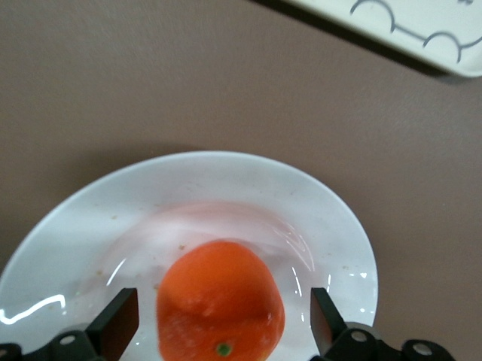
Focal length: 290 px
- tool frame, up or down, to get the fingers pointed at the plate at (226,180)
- up
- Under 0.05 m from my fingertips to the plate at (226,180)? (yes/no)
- no
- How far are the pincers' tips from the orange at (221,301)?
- about 1.9 cm
